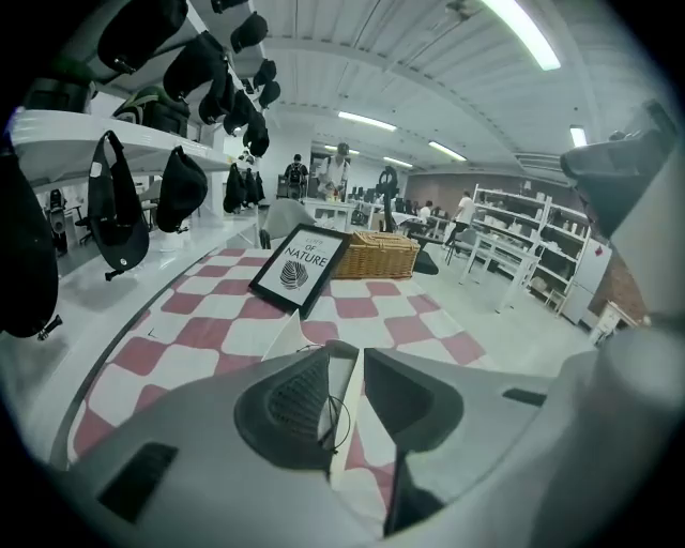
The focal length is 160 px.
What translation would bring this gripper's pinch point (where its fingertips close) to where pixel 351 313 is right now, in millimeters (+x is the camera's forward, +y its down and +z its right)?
(191, 28, 4)

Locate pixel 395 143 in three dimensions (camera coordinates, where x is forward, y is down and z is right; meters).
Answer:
(3.977, -3.789, 1.502)

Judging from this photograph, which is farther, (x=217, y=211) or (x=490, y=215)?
(x=490, y=215)

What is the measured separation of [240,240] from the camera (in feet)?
4.41

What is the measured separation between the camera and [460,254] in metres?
3.66

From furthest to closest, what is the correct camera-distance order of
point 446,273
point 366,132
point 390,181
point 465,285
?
1. point 366,132
2. point 446,273
3. point 465,285
4. point 390,181

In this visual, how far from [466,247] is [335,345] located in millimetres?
3163

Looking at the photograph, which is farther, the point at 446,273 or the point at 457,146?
the point at 457,146

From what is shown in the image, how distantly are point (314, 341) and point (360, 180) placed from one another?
576.1 centimetres

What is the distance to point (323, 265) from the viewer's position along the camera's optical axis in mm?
318

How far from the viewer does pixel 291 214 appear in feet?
3.64

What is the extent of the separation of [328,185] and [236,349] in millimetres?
2347

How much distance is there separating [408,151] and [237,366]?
6047 mm

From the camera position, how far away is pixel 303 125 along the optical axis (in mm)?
3606

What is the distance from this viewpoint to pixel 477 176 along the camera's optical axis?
11.183 feet

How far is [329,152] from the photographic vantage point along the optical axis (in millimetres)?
4713

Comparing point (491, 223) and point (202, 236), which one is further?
point (491, 223)

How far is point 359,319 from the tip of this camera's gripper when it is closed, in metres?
0.18

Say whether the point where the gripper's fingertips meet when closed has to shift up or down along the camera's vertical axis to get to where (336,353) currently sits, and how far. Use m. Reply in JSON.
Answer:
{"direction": "down", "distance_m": 0.064}

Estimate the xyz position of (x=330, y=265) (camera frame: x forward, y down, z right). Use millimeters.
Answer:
(315, -9, -29)

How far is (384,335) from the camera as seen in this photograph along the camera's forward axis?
25.8 centimetres

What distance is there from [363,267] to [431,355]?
26.0cm

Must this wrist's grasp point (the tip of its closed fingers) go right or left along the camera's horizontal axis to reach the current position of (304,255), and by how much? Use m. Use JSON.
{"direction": "left", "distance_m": 0.095}

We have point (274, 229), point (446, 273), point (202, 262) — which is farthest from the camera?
point (446, 273)

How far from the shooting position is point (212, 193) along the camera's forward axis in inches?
43.38

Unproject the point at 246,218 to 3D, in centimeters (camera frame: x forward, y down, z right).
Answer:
(113.0, -41.0, -77.8)

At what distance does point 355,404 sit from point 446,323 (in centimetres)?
25.3
